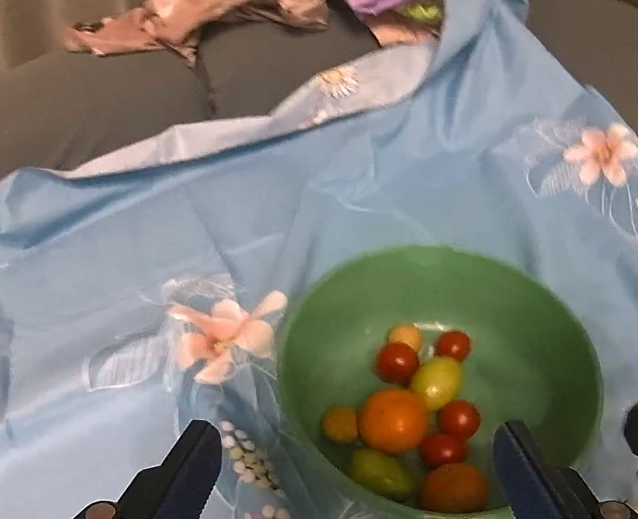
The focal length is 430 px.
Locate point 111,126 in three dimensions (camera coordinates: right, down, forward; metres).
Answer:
(-0.269, -0.177, 0.499)

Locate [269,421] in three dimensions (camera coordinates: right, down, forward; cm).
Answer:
(-3.6, 11.2, 28.5)

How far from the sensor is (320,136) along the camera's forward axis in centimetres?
57.5

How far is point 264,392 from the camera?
0.30 meters

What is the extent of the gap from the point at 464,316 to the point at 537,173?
0.33 meters

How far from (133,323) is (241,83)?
1.195ft

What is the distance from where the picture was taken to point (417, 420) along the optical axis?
0.26 metres

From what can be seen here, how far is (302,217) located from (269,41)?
308mm

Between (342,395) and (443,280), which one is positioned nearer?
(342,395)

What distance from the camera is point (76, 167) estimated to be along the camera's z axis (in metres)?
0.48

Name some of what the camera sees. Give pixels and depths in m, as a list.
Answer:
- green bowl [539,320]: 0.286 m

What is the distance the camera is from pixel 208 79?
0.55 metres

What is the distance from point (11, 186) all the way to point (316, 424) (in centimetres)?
44.2

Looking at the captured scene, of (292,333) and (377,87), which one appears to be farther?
(377,87)

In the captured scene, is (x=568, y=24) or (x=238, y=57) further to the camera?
(x=568, y=24)

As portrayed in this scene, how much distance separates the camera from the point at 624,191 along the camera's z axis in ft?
1.53

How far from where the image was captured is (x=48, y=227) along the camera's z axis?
1.538 feet

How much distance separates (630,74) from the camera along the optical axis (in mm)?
528
